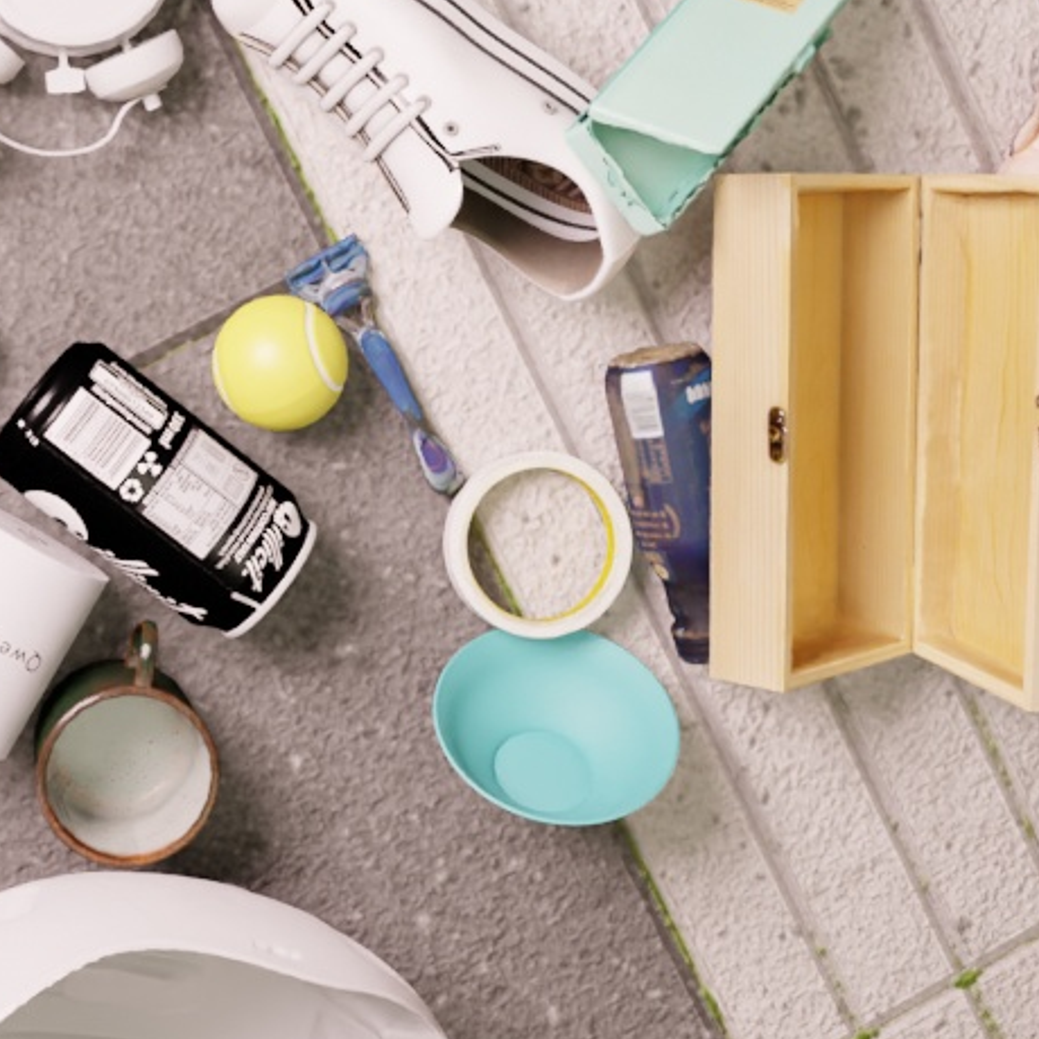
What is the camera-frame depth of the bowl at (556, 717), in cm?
103.4
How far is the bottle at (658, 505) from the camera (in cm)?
104.5
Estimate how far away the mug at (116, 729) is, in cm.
99.4
